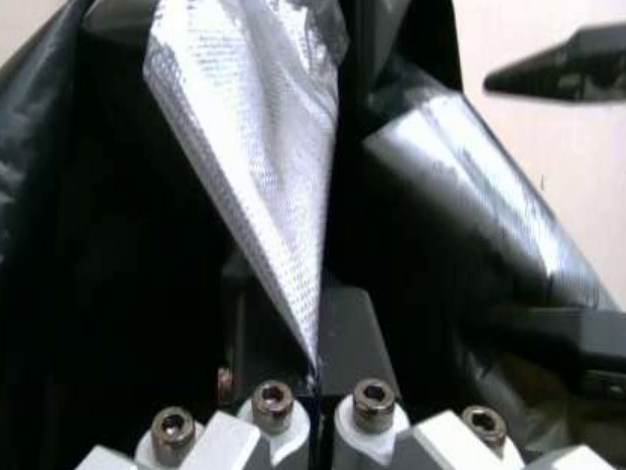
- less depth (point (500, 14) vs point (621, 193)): point (500, 14)
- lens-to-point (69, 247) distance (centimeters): 22
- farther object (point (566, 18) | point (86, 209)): point (566, 18)
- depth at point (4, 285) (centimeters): 19
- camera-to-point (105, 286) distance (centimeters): 22
